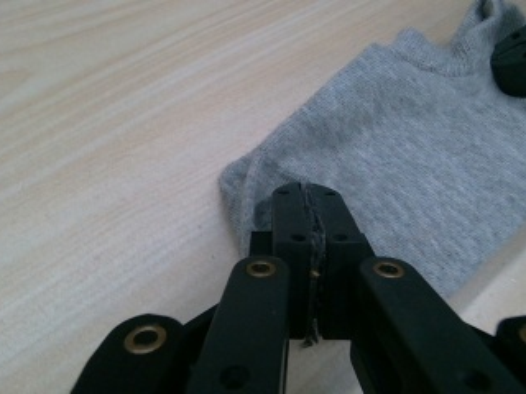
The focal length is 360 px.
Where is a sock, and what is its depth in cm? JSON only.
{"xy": [434, 164], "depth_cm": 12.0}
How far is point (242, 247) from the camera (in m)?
0.110
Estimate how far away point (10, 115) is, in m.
0.132
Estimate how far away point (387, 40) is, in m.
0.171
